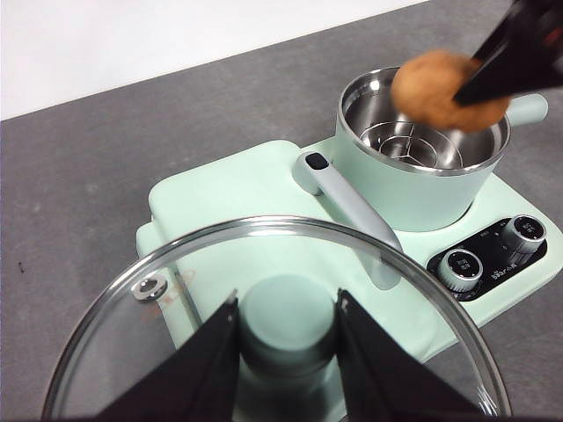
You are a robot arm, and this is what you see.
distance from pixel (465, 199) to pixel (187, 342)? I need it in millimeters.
337 millimeters
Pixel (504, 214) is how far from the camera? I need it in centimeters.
40.9 centimeters
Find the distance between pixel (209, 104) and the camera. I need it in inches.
24.1 inches
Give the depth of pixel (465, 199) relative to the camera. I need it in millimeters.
369 millimeters
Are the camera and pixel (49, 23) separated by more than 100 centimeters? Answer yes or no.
no
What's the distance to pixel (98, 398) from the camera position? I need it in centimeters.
14.1 centimeters
